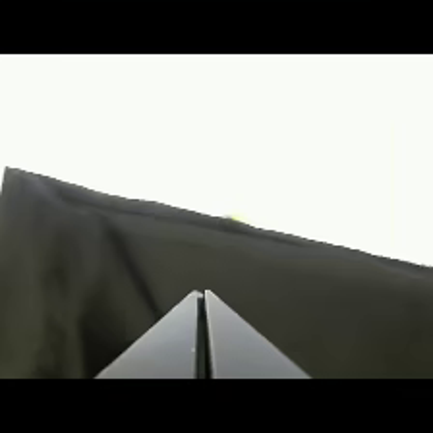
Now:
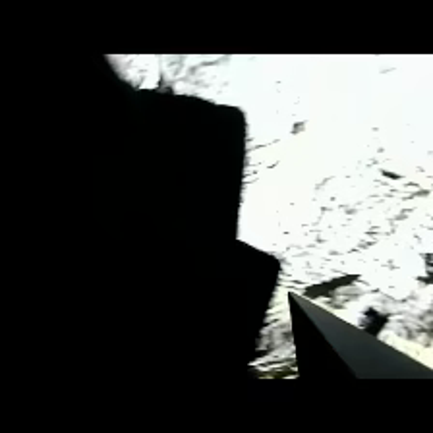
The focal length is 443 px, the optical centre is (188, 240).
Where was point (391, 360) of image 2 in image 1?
on the gripper
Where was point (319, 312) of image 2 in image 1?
on the gripper
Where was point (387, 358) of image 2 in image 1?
on the gripper
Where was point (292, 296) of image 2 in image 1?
on the gripper
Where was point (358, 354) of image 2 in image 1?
on the gripper
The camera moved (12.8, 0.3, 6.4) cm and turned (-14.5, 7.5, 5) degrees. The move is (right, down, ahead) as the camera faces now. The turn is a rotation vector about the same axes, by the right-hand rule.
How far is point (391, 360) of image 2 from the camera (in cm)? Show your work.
Same point in image 1: it moves with the camera, so can't triangulate
Estimated depth ≈ 10.2 cm
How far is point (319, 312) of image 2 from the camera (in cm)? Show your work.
Same point in image 1: it moves with the camera, so can't triangulate
Estimated depth ≈ 13.5 cm
